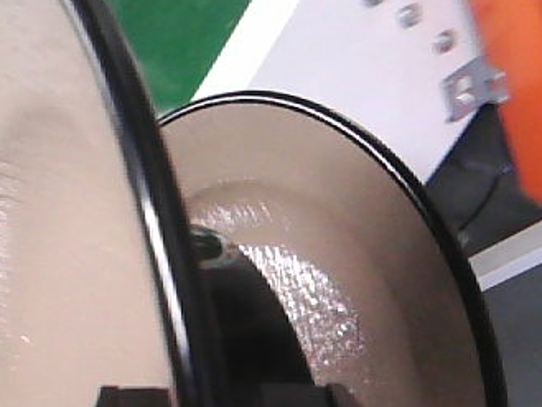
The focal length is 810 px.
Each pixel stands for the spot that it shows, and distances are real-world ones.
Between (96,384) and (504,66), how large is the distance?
0.647 m

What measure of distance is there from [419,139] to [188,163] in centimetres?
55.8

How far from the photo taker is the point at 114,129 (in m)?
0.113

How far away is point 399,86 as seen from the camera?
781 millimetres

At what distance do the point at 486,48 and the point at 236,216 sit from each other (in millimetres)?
558

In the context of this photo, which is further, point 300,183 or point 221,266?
point 300,183

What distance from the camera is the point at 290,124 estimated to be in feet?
0.875

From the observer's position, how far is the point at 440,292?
242 millimetres

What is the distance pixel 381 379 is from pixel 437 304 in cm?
3.2

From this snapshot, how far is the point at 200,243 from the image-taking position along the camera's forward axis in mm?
186

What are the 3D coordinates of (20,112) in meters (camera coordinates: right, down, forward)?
(-0.059, -0.021, 0.189)

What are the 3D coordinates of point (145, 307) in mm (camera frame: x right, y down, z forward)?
(-25, 21, 163)

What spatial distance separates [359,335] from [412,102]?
1.820 feet

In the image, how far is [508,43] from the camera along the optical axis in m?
0.748

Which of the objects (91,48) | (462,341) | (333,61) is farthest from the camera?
(333,61)

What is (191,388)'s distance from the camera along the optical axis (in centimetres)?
9.3

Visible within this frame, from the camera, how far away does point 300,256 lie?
0.273m

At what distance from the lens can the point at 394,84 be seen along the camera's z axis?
78.0 centimetres

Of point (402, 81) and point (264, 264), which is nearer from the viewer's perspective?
point (264, 264)

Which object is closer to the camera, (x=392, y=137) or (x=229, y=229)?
(x=229, y=229)

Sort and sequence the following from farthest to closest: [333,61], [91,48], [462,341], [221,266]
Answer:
[333,61]
[462,341]
[221,266]
[91,48]

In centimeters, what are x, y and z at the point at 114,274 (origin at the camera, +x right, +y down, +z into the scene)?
(-3.5, 1.6, 17.8)

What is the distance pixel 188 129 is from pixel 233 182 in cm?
2.4
